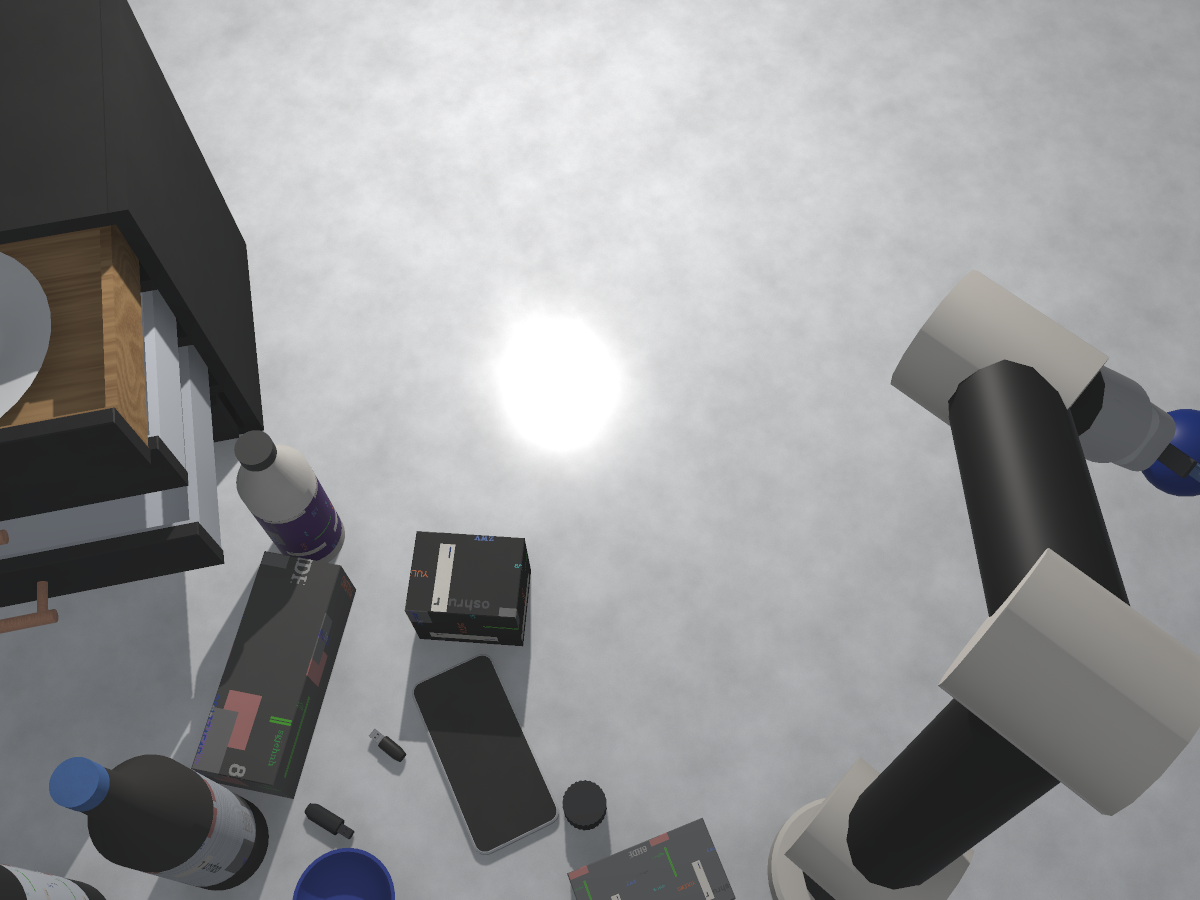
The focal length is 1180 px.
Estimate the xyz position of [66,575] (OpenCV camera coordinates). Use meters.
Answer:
(-0.426, 0.100, 0.943)

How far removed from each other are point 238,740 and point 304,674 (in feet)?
0.237

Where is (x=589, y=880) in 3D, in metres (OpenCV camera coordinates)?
(-0.008, 0.329, 0.903)

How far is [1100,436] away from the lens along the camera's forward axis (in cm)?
77.3

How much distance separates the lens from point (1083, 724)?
21.17 inches

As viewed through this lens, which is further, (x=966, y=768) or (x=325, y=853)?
(x=325, y=853)

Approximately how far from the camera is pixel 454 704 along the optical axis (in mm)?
1027

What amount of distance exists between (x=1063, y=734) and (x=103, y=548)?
712mm

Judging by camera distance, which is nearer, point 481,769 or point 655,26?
point 481,769

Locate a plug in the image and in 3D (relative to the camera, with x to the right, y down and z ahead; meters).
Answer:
[388, 746], at (-0.180, 0.253, 1.008)

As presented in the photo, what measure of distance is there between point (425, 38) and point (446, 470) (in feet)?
1.799

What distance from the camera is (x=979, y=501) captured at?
64.6cm

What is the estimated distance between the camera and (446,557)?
1002 mm

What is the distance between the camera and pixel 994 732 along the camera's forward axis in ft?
1.952

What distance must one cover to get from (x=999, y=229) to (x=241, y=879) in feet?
3.151

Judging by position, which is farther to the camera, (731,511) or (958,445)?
(731,511)

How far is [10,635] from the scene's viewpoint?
1.067 meters

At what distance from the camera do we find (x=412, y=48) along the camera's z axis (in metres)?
1.356
